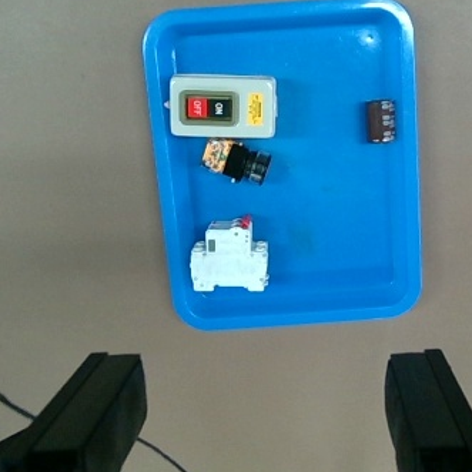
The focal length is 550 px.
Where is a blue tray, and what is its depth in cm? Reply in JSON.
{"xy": [335, 206], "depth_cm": 59.9}
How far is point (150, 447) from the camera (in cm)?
65.4
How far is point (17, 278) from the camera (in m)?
0.61
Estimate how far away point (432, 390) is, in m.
0.16
